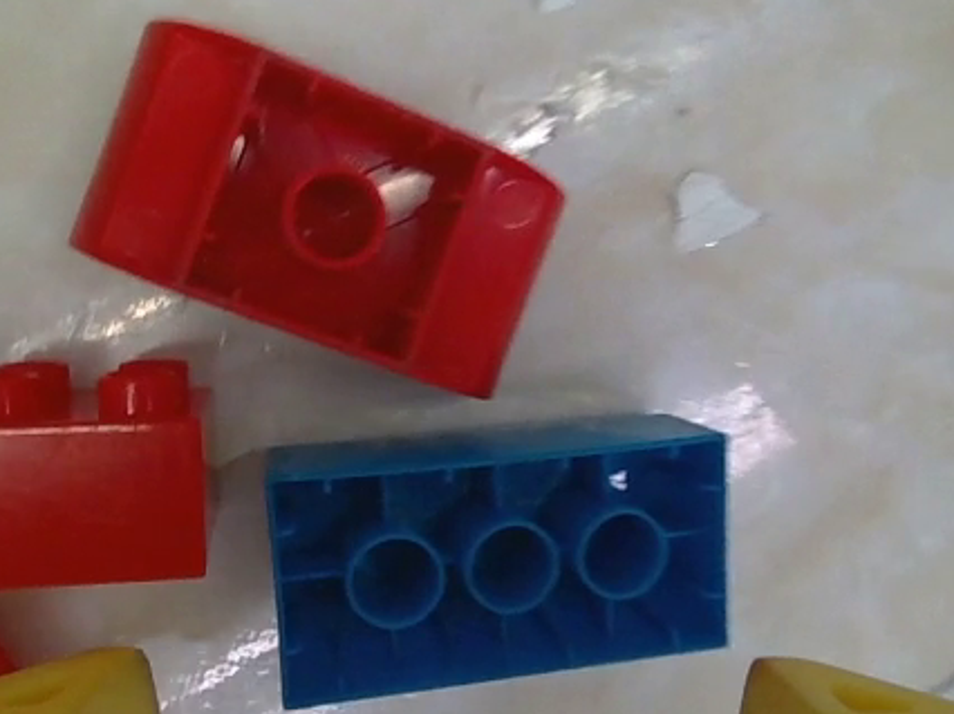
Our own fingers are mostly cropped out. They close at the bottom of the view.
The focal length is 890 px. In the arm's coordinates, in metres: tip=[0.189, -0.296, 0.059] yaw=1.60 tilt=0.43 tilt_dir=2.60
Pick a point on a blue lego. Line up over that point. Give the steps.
Blue lego: at (529, 549)
Going straight down, the gripper lands at: (404, 614)
Offset right in the image ≈ 0.018 m
Offset up in the image ≈ 0.007 m
Image right, in the arm's axes = (cos(yaw), sin(yaw)) = (cos(1.60), sin(1.60)) = (-0.029, 1.000)
Image up, in the arm's axes = (-sin(yaw), cos(yaw)) = (-1.000, -0.029)
Move = offset right × image right + offset up × image up = 0.018 × (-0.029, 1.000) + 0.007 × (-1.000, -0.029) = (-0.008, 0.018) m
Goal = tip + move = (0.189, -0.296) + (-0.008, 0.018) = (0.181, -0.278) m
Distance to move = √((-0.008)² + 0.018²) = 0.01970 m
Lined up before the move (within 0.02 m)? 0.01970 < 0.02, so yes
